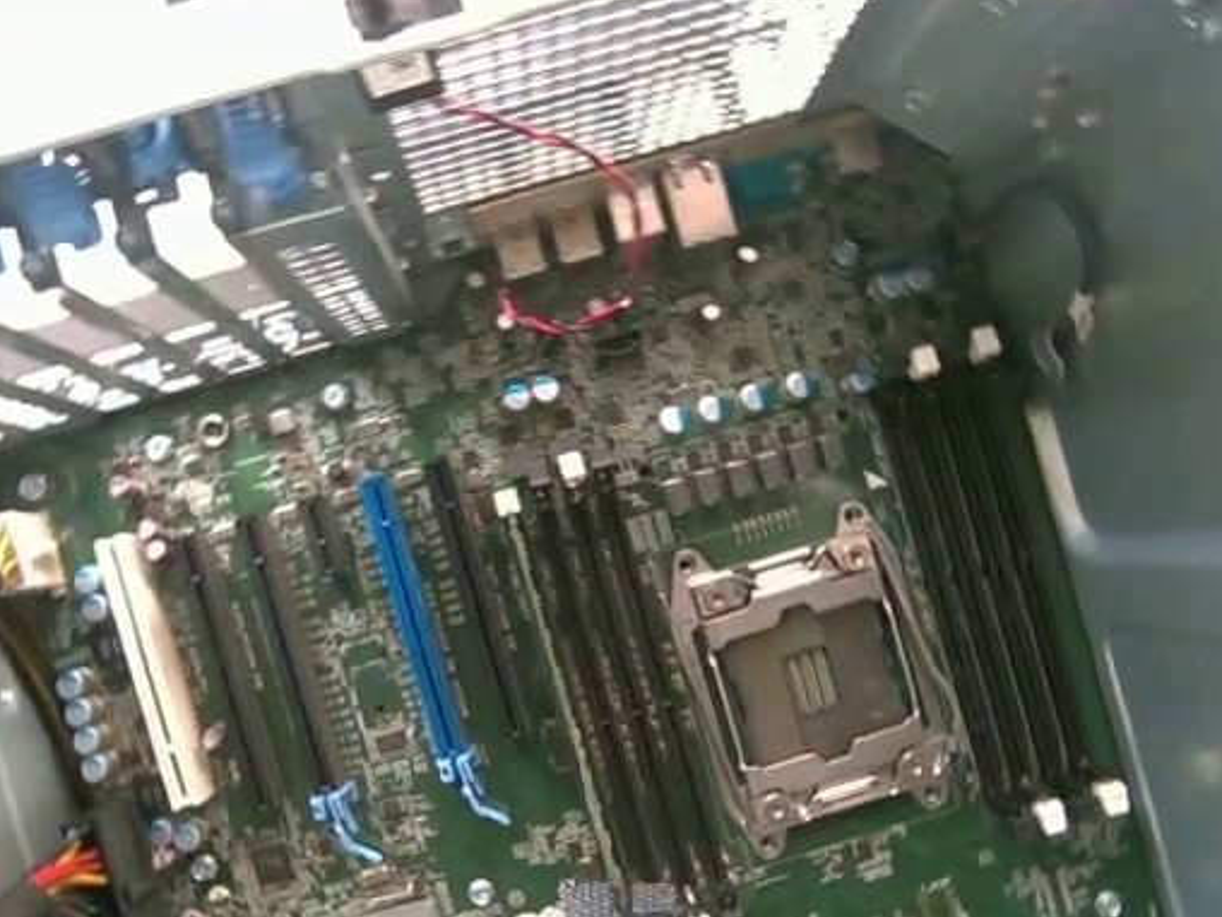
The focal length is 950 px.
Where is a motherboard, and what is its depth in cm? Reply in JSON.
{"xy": [465, 624], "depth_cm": 30.4}
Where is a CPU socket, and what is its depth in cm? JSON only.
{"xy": [819, 682], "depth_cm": 30.6}
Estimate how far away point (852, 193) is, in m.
0.307
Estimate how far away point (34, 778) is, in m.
0.287
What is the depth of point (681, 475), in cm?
30.5
